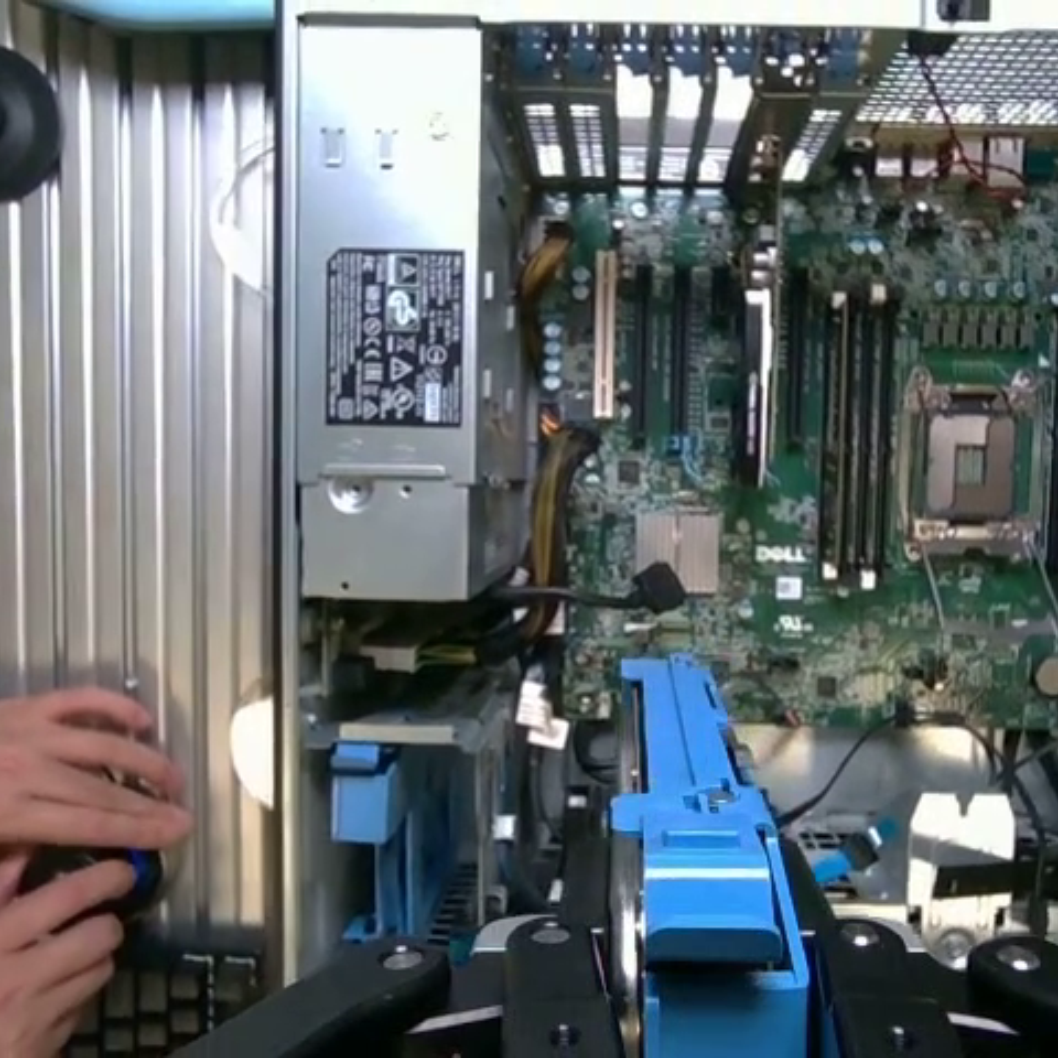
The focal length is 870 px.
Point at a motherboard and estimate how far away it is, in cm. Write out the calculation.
Pixel: (873, 441)
Endpoints: (844, 177), (844, 724)
Size in pixels = 724 - 177 = 547 px
Physical size: about 29.4 cm
Depth = focal length * physical size / size in pixels = 870 * 29.4 / 547 = 46.8 cm
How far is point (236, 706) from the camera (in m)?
0.503
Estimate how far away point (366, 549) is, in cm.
32.5
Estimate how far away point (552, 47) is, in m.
0.326
